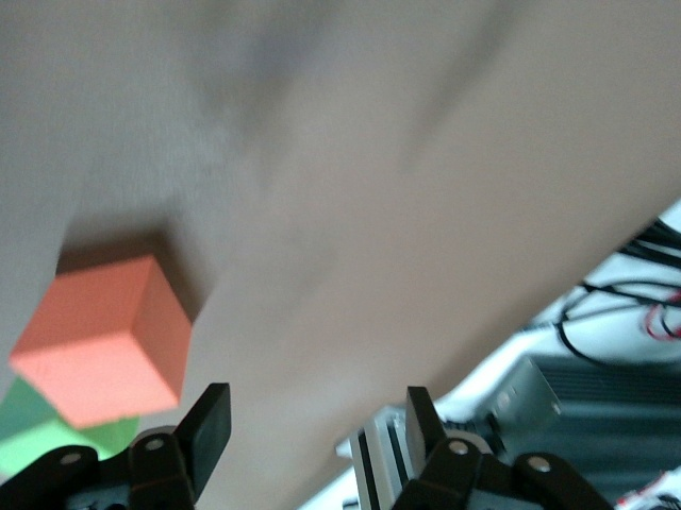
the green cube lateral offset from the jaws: Left 16.2 centimetres.
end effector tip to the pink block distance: 10.8 centimetres.
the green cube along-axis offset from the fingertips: 6.0 centimetres.
